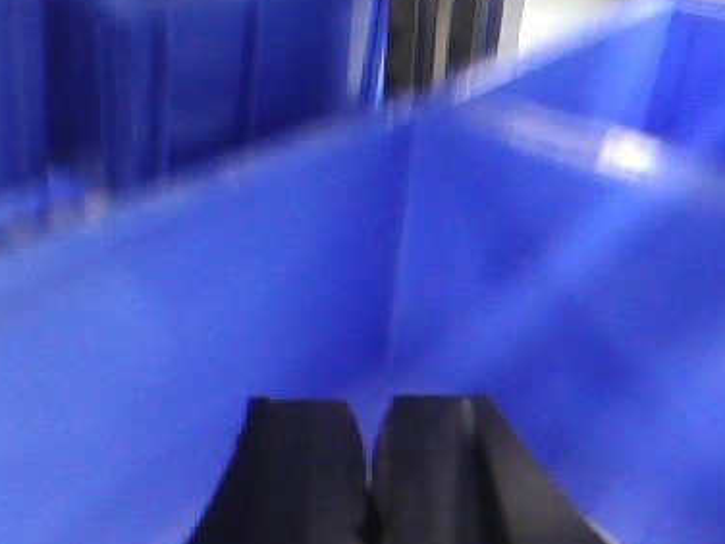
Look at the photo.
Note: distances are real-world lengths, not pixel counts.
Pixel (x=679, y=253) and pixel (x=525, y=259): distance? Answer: ~8.4 cm
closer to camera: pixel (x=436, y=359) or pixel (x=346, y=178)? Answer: Pixel (x=346, y=178)
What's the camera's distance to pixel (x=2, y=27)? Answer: ~66.1 cm
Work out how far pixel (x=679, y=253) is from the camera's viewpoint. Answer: ~47.8 cm
